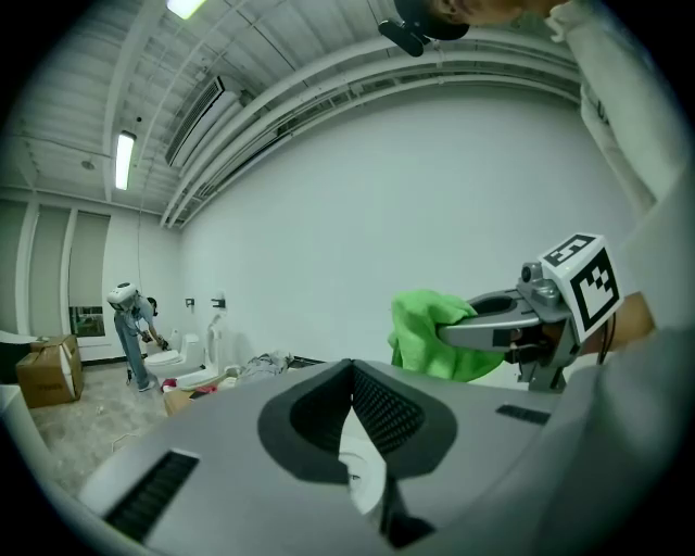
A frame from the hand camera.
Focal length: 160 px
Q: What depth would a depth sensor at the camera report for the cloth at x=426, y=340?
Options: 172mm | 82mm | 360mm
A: 172mm
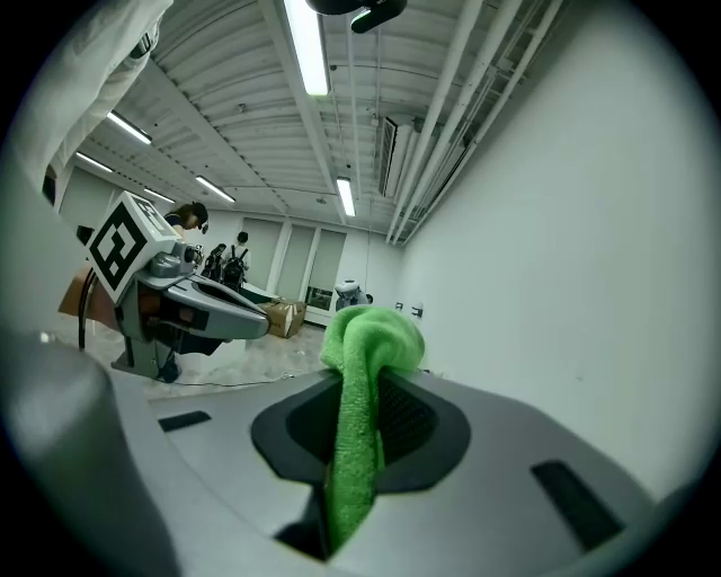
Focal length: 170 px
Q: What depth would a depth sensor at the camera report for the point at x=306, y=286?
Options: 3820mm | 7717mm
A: 3820mm
